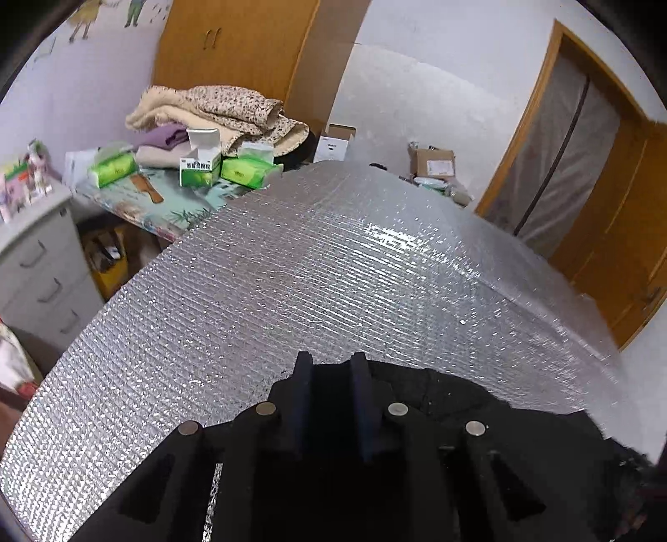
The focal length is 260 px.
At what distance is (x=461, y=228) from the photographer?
1.264 feet

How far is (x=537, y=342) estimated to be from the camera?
0.23 m

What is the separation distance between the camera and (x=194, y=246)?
0.20 m

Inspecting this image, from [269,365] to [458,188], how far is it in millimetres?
1236

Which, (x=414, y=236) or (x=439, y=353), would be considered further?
(x=414, y=236)

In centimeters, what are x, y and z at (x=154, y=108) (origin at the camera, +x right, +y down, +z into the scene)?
(-54.0, -56.7, 48.8)

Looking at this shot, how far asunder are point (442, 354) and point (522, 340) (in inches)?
5.12

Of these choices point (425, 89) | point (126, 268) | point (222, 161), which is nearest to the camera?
point (222, 161)

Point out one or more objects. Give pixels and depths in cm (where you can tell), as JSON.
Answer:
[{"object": "side table", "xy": [166, 204], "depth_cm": 43.8}, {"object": "wooden door", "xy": [616, 233]}, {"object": "foil table", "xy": [292, 282], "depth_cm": 19.3}, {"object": "medicine box", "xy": [200, 167], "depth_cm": 48.3}]

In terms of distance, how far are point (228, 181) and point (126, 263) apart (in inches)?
25.99

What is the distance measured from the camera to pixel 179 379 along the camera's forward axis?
11.9 centimetres

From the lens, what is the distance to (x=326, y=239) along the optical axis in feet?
0.80

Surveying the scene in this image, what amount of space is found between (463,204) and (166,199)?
1188 millimetres

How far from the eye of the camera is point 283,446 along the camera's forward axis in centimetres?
6.5

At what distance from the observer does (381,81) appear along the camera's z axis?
973mm

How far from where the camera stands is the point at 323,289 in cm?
19.5

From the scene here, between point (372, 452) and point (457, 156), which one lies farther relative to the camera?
point (457, 156)

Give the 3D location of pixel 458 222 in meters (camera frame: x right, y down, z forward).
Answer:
(0.227, -0.124, 0.403)
